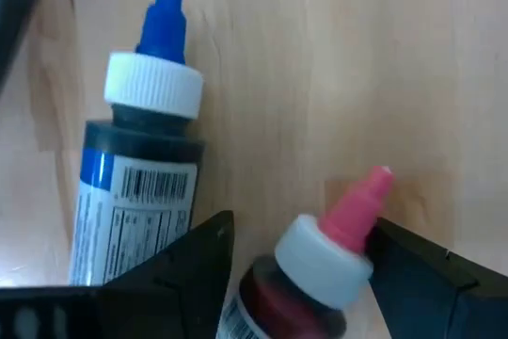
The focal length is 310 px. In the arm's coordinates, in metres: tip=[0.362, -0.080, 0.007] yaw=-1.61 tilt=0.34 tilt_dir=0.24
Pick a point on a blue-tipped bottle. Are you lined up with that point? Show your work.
Blue-tipped bottle: at (141, 179)
Spot straight below the gripper: (298, 225)
Offset right in the picture ≈ -0.042 m
Offset up in the picture ≈ 0.018 m
Picture right, in the arm's axes = (cos(yaw), sin(yaw)) = (cos(-1.61), sin(-1.61)) = (-0.039, -0.999)
Picture up, in the arm's axes = (-sin(yaw), cos(yaw)) = (0.999, -0.039)
Move = offset right * picture right + offset up * picture up = -0.042 * (-0.039, -0.999) + 0.018 * (0.999, -0.039) = (0.020, 0.041) m
New position = tip + move = (0.362, -0.080) + (0.020, 0.041) = (0.382, -0.039) m
Distance to move = sqrt(0.020^2 + 0.041^2) = 0.046 m
Lined up (within 0.02 m)? 0.046 >= 0.02, so no
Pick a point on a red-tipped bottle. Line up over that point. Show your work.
Red-tipped bottle: at (315, 268)
Spot straight below the gripper: (298, 225)
Offset right in the picture ≈ 0.004 m
Offset up in the picture ≈ -0.007 m
Picture right, in the arm's axes = (cos(yaw), sin(yaw)) = (cos(-1.61), sin(-1.61)) = (-0.039, -0.999)
Picture up, in the arm's axes = (-sin(yaw), cos(yaw)) = (0.999, -0.039)
Move = offset right * picture right + offset up * picture up = 0.004 * (-0.039, -0.999) + (-0.007) * (0.999, -0.039) = (-0.007, -0.004) m
New position = tip + move = (0.362, -0.080) + (-0.007, -0.004) = (0.355, -0.084) m
Distance to move = sqrt((-0.007)^2 + (-0.004)^2) = 0.008 m
Lined up already (within 0.02 m)? 0.008 < 0.02, so yes
